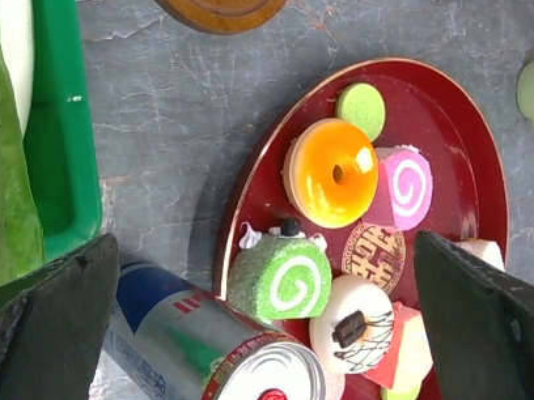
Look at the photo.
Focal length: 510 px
Which direction in the picture, left or right, would the green macaron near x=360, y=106 travel if it were pushed directly toward the gripper?
left
Should a hand pushing the green macaron toward the gripper rest on its right side, camera's view?
yes
